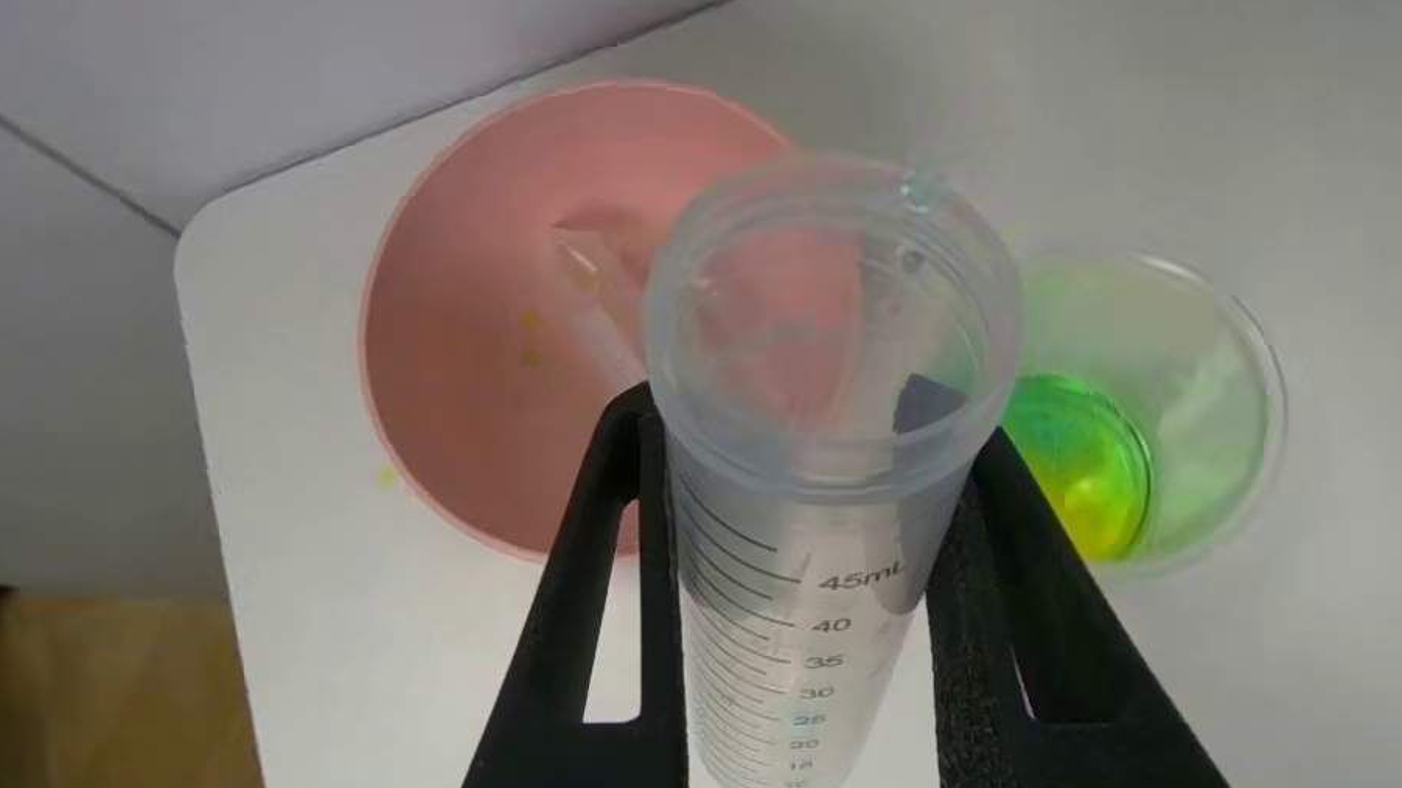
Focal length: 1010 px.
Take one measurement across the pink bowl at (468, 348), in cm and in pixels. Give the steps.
Actual size ≈ 14.0 cm
Opposite edges: (412, 481), (650, 82)
Size in pixels = √((650 - 412)² + (481 - 82)²) = 465 px
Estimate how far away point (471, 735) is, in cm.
35.6
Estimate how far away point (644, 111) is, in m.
0.31
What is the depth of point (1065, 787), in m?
0.07
